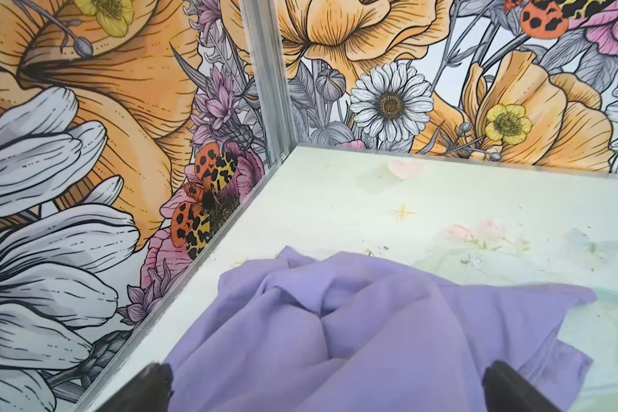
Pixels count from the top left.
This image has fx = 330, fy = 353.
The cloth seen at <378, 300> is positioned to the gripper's right.
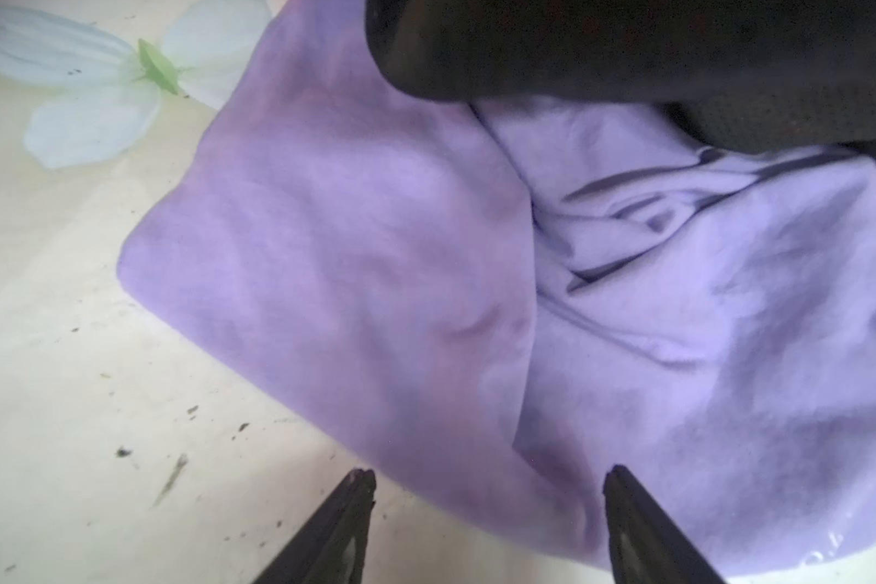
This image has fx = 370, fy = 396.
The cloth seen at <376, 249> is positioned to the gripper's left.
